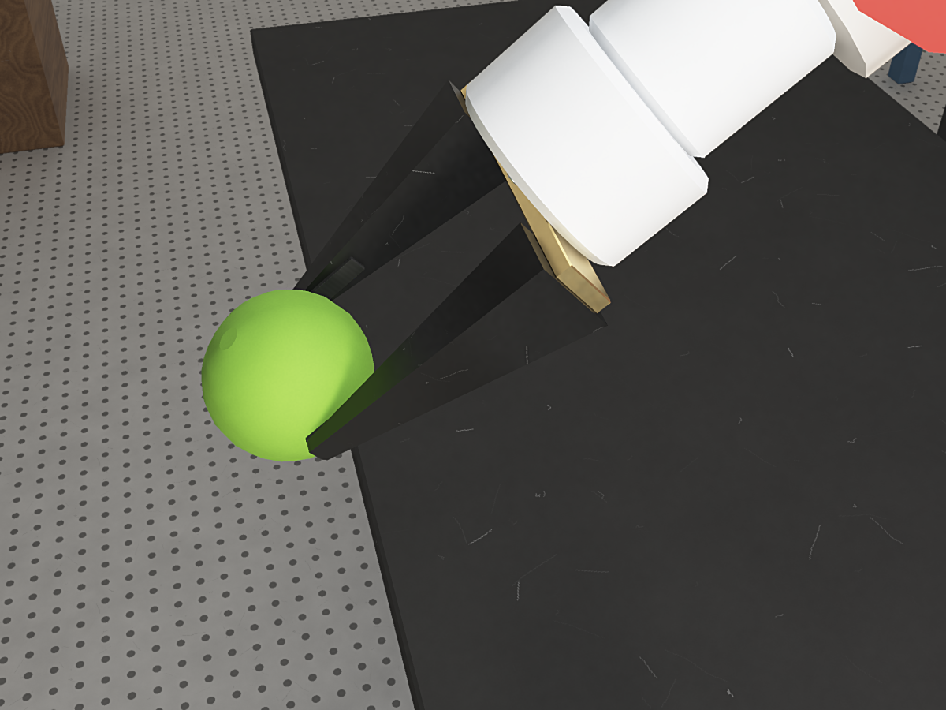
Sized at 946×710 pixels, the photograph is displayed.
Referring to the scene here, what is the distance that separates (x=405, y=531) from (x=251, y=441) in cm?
22.7

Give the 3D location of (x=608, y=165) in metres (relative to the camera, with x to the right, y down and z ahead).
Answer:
(0.039, -0.054, 0.311)

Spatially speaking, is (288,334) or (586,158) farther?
(288,334)

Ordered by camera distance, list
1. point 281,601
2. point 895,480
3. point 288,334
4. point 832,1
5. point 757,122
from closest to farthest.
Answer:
point 832,1, point 288,334, point 895,480, point 757,122, point 281,601

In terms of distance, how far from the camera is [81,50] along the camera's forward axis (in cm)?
244.2

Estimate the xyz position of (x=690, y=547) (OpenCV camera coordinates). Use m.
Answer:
(0.114, 0.101, 0.566)

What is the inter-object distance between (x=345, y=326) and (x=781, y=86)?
0.16 meters

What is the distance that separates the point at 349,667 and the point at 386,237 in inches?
35.85

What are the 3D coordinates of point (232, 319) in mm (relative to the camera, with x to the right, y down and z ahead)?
(-82, -12, 367)

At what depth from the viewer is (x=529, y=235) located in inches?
12.51

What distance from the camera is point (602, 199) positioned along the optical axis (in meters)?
0.32

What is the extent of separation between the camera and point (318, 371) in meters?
0.35

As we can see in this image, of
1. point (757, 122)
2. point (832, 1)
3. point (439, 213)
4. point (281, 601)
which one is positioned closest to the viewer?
point (832, 1)

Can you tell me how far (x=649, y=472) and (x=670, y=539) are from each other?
4.9cm

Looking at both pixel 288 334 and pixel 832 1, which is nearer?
pixel 832 1

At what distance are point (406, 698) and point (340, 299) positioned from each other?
0.61 metres

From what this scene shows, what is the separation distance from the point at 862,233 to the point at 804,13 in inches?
20.63

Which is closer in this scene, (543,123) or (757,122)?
(543,123)

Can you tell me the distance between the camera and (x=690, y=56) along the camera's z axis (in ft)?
1.01

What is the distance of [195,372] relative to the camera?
159.1 cm

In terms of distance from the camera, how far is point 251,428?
1.170 ft

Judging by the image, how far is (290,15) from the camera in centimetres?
258.5

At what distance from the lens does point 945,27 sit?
0.951 ft
